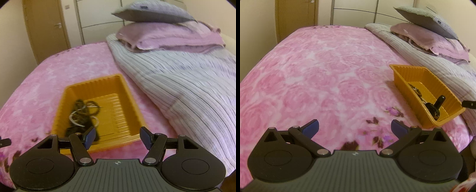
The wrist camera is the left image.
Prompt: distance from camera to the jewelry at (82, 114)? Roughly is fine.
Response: 312 millimeters

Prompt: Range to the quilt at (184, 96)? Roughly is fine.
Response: 191 millimeters

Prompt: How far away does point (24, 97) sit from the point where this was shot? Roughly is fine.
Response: 490 millimeters

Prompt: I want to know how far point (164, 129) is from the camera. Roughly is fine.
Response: 265 millimeters

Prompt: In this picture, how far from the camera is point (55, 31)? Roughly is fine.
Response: 1653 millimeters

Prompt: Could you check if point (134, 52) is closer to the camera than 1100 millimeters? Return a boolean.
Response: true

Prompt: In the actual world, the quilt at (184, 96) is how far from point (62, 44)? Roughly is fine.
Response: 2433 millimeters

